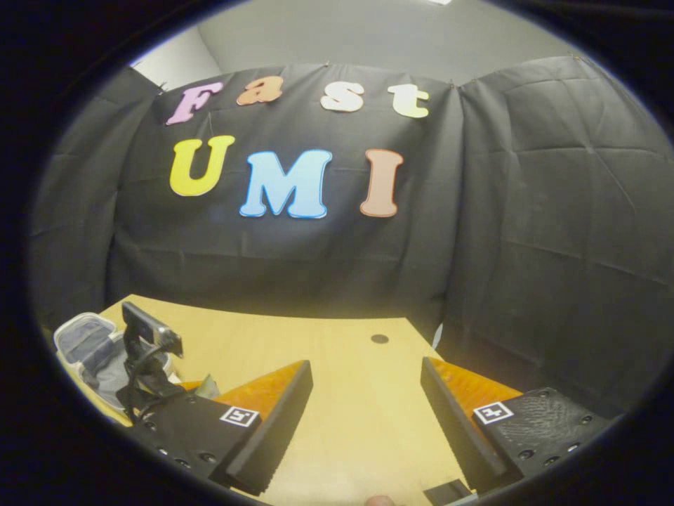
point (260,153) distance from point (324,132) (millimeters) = 266
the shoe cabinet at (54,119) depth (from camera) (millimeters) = not in the image
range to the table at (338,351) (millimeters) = 515
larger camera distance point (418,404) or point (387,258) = point (387,258)
